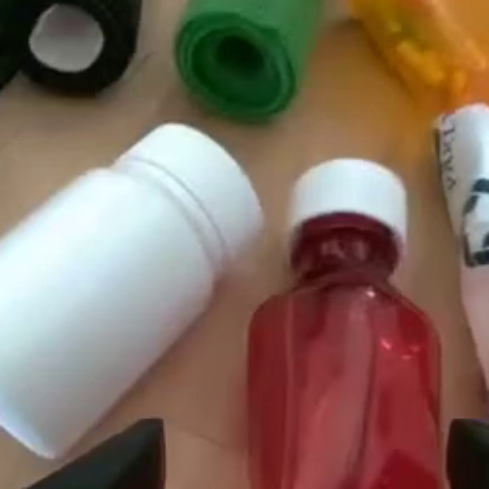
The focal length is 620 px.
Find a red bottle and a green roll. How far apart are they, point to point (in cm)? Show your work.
Red bottle: pixel (347, 430), depth ≈ 11.1 cm
Green roll: pixel (246, 48), depth ≈ 16.6 cm
Difference across the image ≈ 9.6 cm
Depth difference = 16.6 − 11.1 = 5.5 cm
Distance = √(difference across the image² + depth difference²) = √(9.6² + 5.5²) = 11.1 cm
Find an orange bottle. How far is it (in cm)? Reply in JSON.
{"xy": [461, 37], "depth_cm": 17.1}
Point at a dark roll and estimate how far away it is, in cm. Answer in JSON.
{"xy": [80, 33], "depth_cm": 16.2}
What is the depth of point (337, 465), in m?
0.11
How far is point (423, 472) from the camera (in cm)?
11.2
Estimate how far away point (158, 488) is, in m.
0.10
